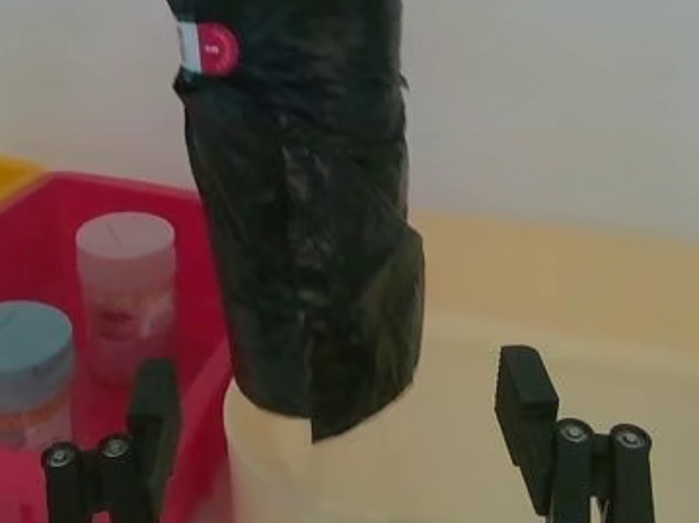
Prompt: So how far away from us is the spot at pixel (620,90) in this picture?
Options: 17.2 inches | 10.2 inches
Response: 17.2 inches

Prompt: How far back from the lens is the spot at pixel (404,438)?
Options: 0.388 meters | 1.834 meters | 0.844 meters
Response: 0.388 meters

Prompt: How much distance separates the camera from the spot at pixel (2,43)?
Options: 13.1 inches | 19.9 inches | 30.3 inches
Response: 19.9 inches

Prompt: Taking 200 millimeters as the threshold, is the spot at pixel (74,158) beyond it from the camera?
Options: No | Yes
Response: Yes

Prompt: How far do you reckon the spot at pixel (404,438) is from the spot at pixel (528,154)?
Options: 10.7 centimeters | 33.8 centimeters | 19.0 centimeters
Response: 19.0 centimeters

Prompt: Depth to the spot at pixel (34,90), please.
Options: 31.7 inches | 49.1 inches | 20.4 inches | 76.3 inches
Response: 20.4 inches

